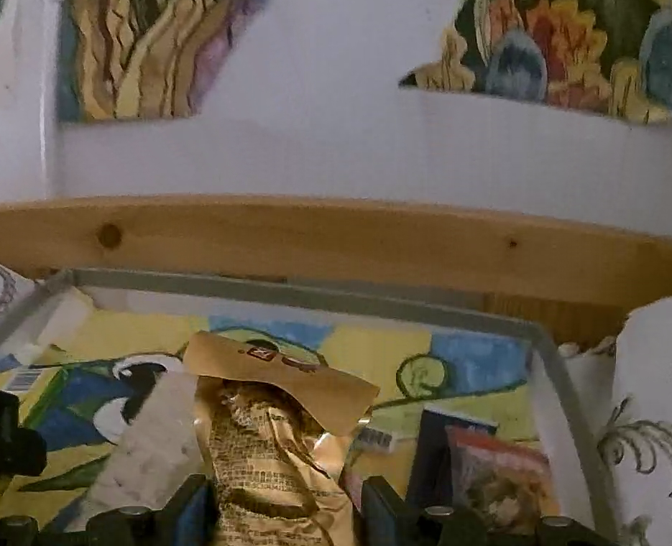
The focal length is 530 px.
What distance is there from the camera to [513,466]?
247 mm

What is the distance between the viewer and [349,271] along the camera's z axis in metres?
0.37

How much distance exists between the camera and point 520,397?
0.32 metres

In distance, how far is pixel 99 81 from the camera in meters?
0.41

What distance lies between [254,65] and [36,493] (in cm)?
34.2

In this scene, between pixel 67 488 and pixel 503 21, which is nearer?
pixel 67 488

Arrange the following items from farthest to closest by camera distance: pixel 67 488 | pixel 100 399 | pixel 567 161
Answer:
1. pixel 567 161
2. pixel 100 399
3. pixel 67 488

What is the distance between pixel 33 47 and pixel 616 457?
0.54 metres

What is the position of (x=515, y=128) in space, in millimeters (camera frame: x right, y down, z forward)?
(142, -117, 400)

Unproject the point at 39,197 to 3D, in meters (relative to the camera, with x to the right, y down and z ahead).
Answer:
(-0.266, -0.078, 0.437)

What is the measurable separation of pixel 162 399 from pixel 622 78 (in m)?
0.42

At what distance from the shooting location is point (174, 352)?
342mm

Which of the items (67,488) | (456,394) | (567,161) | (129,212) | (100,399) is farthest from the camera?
(567,161)

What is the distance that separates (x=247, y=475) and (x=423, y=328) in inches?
9.78

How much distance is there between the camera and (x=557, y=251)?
1.140 feet

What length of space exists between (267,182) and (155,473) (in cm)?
26.7

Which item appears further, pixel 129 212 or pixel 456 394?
pixel 129 212

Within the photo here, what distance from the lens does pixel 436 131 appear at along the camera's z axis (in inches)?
16.00

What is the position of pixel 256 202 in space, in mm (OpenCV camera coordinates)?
(-53, -49, 364)

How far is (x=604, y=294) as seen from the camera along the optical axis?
347 mm

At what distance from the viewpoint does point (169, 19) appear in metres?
0.40

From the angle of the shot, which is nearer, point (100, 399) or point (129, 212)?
point (100, 399)

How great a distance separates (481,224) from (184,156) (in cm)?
23.9
